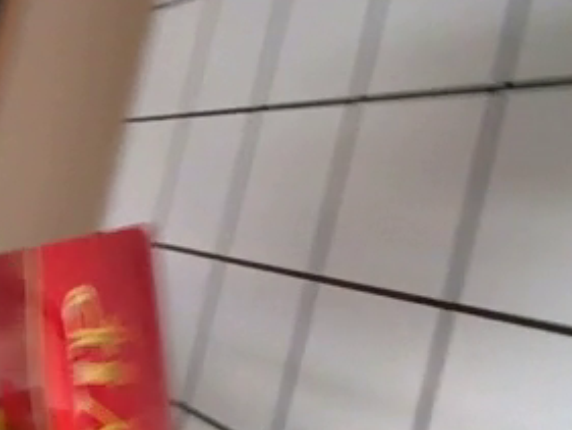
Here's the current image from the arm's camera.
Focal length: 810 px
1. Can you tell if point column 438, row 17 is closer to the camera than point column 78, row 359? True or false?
False.
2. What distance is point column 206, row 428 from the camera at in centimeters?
49.1
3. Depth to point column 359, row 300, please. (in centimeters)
40.9
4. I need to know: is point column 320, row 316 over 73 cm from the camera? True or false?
False.
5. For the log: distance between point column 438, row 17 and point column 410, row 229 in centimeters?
10.9
